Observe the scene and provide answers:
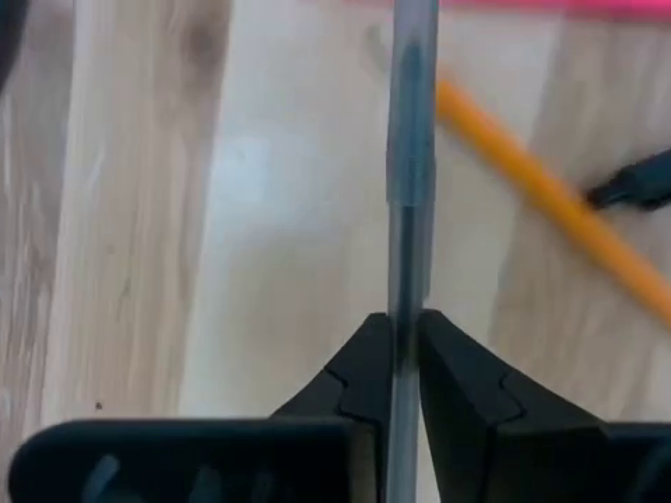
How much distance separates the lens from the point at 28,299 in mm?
142

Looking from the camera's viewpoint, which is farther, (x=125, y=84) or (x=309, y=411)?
(x=125, y=84)

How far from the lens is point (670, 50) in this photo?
0.371 feet

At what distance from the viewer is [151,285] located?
0.137 meters

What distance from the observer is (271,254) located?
0.132 metres

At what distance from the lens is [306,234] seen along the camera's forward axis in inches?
5.12

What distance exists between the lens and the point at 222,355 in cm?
13.7

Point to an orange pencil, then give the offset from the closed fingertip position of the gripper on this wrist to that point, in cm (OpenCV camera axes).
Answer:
(586, 236), offset (5.1, -2.4, 1.1)

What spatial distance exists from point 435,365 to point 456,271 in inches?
2.00

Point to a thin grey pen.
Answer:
[408, 154]

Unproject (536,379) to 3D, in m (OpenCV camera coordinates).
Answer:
(0.059, 0.037, 0.127)

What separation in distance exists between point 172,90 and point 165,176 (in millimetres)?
24

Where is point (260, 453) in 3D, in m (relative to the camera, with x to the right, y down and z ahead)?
(-0.006, 0.016, 0.035)

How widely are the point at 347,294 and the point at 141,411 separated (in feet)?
0.243

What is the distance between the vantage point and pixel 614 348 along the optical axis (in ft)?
0.406

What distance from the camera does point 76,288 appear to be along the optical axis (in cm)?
14.0

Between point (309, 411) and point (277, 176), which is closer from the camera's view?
point (309, 411)

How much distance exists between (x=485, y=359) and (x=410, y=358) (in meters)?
0.025
